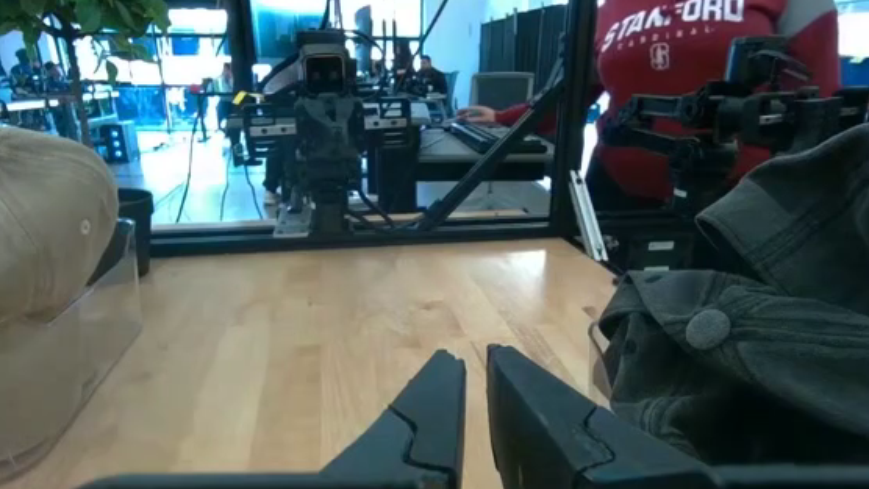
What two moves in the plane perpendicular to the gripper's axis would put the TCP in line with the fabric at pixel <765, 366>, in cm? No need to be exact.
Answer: Go 11 cm right and 3 cm down.
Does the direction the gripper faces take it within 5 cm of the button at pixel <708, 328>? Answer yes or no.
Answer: no
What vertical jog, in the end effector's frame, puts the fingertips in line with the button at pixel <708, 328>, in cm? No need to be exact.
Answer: Go 3 cm down.
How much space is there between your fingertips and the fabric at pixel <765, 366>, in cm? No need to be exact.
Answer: My estimate: 13 cm.
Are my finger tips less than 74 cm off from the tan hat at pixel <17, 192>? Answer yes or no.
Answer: yes
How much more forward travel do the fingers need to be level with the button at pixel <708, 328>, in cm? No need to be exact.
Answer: Approx. 8 cm.
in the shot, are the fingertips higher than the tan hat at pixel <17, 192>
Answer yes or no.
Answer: No.
